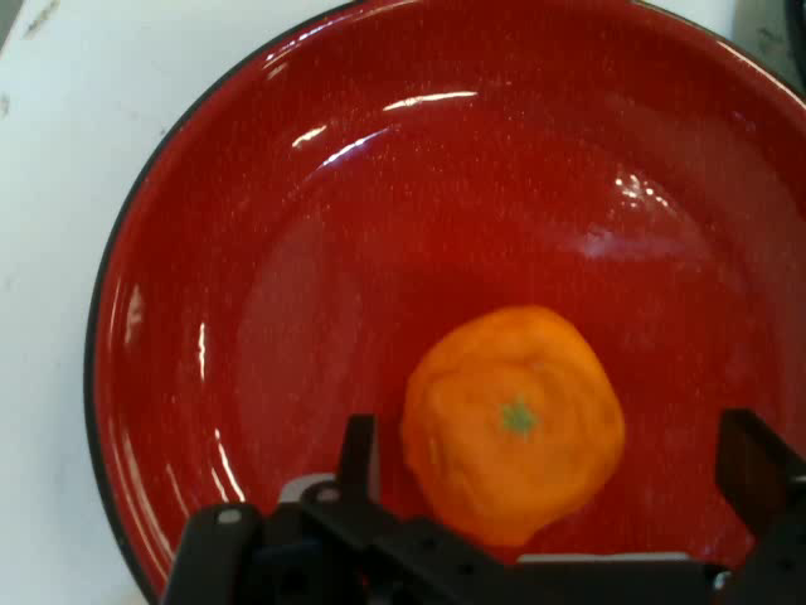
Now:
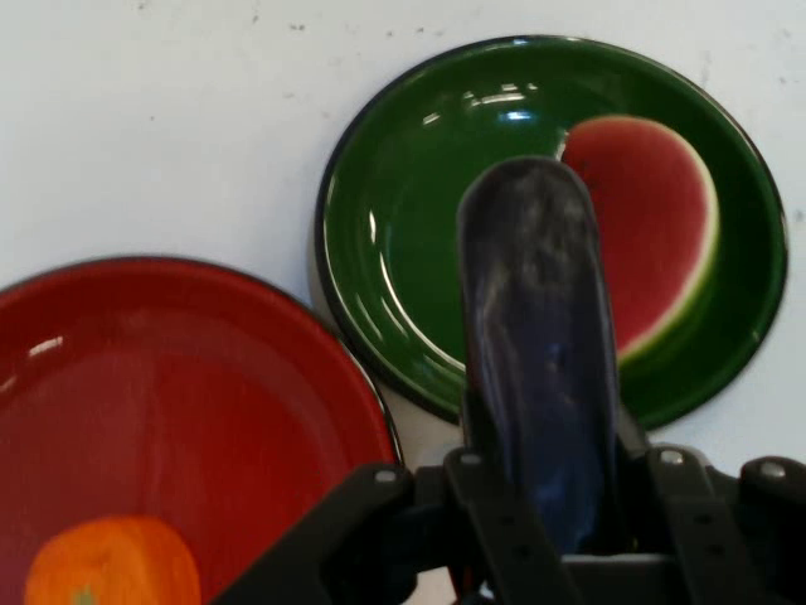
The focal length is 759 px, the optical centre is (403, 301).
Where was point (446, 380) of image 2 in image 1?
out of view
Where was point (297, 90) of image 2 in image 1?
out of view
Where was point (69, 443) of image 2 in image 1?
[421, 217]
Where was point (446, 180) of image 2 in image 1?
out of view
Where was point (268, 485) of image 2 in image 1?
[685, 315]
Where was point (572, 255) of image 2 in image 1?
out of view
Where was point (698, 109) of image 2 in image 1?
out of view
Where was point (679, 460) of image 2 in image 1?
on the gripper
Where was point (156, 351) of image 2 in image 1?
[537, 122]
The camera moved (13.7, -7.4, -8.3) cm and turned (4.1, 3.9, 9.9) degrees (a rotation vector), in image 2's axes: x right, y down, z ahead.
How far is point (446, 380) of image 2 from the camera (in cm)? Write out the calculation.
In image 1: out of view, so can't triangulate
Depth ≈ 35.1 cm
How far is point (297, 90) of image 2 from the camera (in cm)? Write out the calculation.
In image 1: out of view, so can't triangulate
Depth ≈ 43.7 cm
